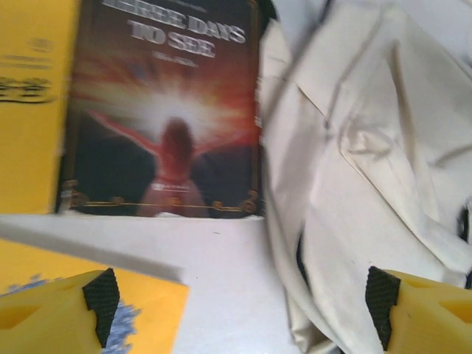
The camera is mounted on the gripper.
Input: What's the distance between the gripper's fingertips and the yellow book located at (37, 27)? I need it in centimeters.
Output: Around 19.7 cm
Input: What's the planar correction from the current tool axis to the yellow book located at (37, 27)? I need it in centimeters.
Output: Left 12.6 cm, then up 7.8 cm
